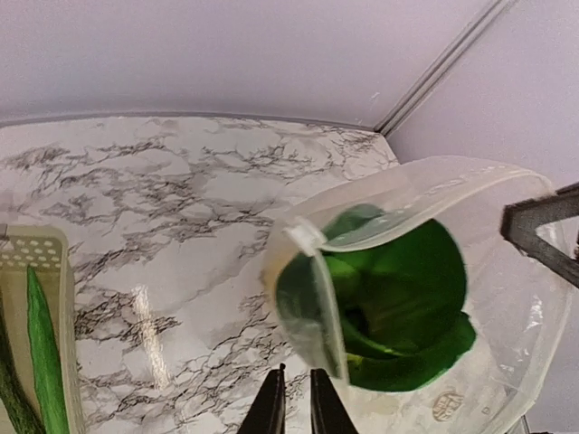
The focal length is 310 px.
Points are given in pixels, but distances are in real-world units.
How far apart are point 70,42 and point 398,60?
59.2 cm

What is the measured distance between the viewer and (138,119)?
0.415 meters

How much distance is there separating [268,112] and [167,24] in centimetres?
27.3

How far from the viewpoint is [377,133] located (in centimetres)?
72.0

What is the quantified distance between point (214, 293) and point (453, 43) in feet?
2.239

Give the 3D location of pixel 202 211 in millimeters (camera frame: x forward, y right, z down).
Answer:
(392, -123, -16)

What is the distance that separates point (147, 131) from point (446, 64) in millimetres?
628

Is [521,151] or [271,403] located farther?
[521,151]

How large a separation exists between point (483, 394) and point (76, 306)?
67.8cm

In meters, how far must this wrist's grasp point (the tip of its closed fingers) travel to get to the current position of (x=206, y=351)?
0.249

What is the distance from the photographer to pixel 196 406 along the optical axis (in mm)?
268

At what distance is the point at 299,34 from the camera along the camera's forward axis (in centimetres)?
43.1

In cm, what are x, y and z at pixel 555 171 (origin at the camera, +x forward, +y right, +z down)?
(42.6, 49.0, -9.7)

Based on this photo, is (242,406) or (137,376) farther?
(242,406)

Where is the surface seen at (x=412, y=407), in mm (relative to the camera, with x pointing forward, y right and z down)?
(377, 176, 276)

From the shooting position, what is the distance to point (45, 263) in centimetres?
23.7

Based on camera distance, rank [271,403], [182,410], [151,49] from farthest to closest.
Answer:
[151,49] → [182,410] → [271,403]

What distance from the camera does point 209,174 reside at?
426 mm

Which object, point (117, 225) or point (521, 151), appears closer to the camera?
point (117, 225)

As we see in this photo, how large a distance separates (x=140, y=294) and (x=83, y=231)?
0.104 m

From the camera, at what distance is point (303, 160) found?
0.535 m

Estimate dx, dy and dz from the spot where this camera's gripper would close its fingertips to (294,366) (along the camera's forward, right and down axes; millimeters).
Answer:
(247, -2, 120)

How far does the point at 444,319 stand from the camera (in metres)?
0.153

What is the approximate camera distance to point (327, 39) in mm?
457

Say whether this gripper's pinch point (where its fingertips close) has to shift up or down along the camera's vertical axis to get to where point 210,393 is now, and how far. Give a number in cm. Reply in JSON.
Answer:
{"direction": "down", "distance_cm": 12.8}

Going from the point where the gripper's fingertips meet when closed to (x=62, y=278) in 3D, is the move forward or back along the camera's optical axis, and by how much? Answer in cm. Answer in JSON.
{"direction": "forward", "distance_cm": 10.6}

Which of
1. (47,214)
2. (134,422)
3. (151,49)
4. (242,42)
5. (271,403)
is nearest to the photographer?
(271,403)
